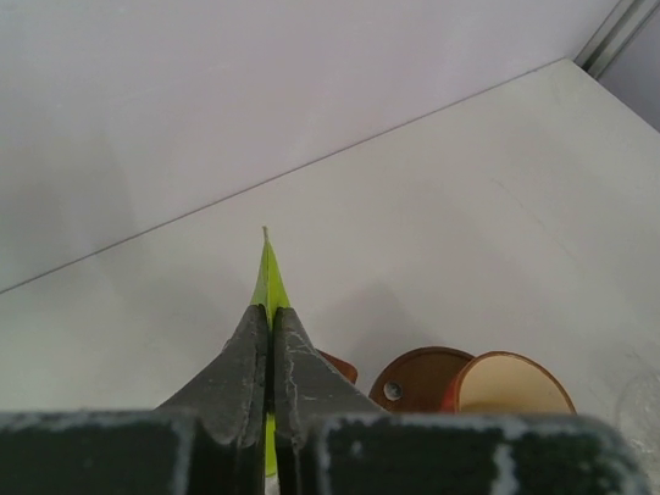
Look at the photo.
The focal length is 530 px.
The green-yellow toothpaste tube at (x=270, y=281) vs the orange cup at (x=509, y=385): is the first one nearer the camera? yes
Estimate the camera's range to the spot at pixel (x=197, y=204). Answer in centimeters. approx. 36 cm
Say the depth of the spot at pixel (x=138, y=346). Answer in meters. approx. 0.31 m
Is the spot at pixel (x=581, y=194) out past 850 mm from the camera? no
